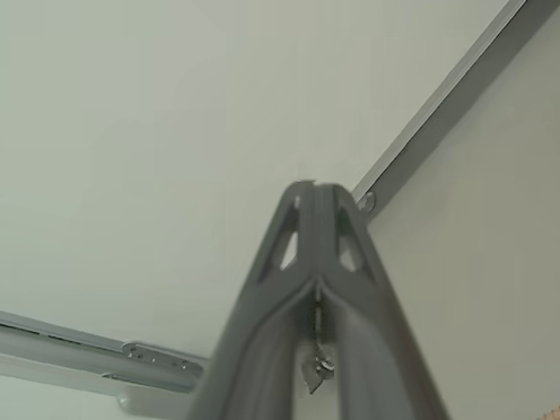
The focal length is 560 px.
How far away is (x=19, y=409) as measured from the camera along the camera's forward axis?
743mm

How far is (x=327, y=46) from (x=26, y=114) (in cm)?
37.0

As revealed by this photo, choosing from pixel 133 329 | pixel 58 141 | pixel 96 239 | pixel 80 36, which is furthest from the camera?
pixel 133 329

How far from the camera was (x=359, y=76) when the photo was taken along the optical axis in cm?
68.6

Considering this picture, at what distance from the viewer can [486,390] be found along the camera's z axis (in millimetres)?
606

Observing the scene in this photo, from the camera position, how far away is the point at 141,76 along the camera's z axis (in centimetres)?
64.9

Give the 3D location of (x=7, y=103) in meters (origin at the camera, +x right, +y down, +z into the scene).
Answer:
(-0.320, -0.125, 0.649)

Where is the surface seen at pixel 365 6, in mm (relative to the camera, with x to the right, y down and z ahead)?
(100, -238, 627)

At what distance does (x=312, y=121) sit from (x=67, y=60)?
306mm

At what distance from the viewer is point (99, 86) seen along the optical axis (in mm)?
651

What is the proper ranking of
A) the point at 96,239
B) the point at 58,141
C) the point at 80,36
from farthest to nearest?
1. the point at 96,239
2. the point at 58,141
3. the point at 80,36

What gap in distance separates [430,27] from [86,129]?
17.38 inches

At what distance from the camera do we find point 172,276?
865 millimetres

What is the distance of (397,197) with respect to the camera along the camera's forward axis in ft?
2.779

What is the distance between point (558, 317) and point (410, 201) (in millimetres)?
300

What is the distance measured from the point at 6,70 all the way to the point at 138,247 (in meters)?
0.308

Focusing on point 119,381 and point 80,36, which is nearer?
point 80,36

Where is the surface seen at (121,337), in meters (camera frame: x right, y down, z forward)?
(-0.257, 0.206, 0.938)

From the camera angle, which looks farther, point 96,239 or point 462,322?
point 96,239

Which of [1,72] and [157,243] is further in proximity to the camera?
[157,243]

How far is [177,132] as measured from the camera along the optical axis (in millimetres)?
704

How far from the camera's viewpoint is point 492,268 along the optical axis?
0.648 metres

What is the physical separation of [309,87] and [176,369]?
0.558 m
